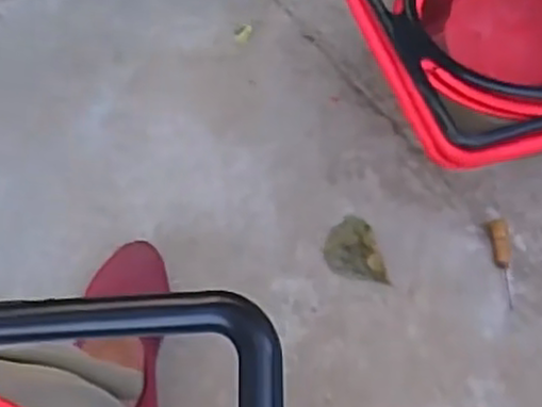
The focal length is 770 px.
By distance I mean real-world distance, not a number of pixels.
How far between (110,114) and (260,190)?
0.683ft

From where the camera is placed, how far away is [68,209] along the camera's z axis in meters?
0.886

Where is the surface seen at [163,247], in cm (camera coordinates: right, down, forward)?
(-12.1, 4.9, 87.4)

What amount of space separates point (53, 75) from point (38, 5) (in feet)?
0.478

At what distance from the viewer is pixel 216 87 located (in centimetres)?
98.9

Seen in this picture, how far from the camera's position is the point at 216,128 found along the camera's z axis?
95.5 cm

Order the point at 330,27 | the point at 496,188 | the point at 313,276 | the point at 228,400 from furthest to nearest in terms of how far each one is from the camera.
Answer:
the point at 330,27, the point at 496,188, the point at 313,276, the point at 228,400

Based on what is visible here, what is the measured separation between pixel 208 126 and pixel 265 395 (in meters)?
0.700

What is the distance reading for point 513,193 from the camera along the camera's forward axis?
938 mm

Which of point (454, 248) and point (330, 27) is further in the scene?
point (330, 27)

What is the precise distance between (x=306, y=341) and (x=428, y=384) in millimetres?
133

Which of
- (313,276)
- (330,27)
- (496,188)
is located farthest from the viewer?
(330,27)

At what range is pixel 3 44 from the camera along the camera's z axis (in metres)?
0.986

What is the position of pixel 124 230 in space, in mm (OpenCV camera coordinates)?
(-168, 31, 884)

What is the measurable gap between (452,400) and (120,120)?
0.495 metres

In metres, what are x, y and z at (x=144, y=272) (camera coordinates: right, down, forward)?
(-0.132, 0.071, 0.807)

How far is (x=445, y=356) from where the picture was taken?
2.662 ft

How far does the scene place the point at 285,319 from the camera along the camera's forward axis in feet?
2.584

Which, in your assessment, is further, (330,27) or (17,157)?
(330,27)

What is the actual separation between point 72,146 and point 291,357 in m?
0.364

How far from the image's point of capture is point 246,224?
0.887m

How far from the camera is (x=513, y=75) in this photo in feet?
3.462

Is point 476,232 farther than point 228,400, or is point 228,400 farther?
point 476,232
